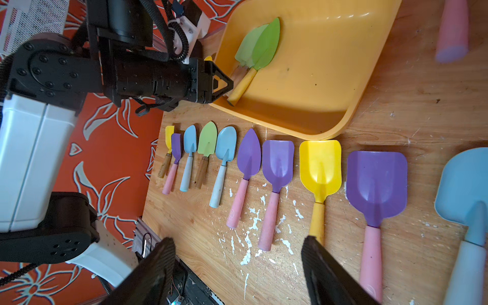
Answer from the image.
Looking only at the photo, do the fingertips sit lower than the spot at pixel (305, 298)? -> No
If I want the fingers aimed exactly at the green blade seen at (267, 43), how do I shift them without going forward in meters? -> Right: 0.065 m, up: 0.115 m
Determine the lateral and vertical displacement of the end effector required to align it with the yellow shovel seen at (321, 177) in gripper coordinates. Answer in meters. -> Right: 0.144 m, down: 0.089 m
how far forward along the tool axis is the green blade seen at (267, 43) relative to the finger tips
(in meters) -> 0.417 m
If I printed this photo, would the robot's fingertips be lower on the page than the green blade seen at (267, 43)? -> Yes
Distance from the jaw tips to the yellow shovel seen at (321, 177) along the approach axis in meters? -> 0.188 m
